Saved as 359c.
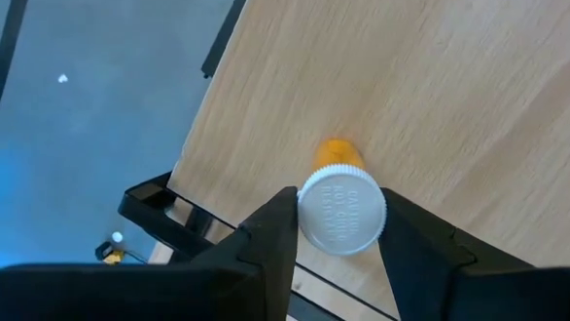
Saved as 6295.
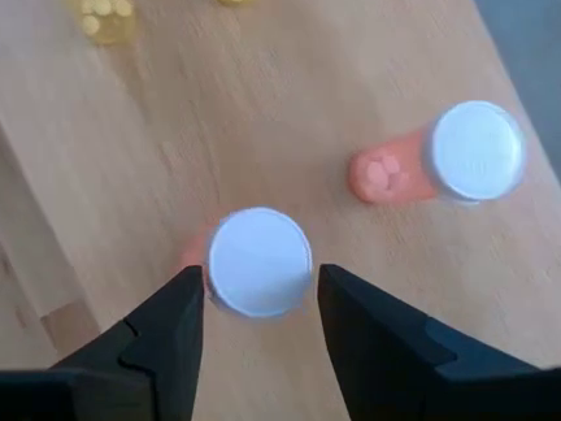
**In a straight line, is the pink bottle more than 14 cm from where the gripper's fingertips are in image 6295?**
no

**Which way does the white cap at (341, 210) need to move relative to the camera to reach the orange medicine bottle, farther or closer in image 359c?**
farther

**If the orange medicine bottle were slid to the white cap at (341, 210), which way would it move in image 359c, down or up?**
down

